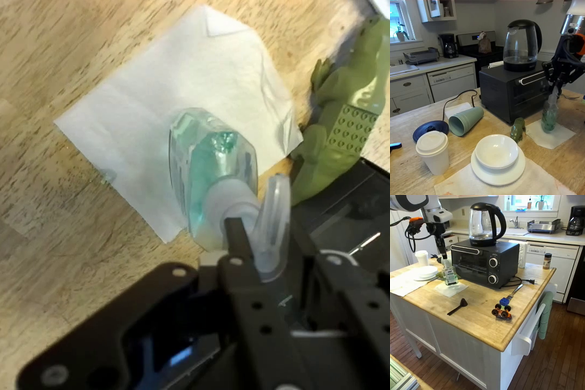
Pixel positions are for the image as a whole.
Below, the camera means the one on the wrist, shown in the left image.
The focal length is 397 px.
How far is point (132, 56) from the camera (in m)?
0.30
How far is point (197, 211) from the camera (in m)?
0.21
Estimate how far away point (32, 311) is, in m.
0.38
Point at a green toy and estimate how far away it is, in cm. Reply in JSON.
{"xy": [345, 118], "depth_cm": 29.5}
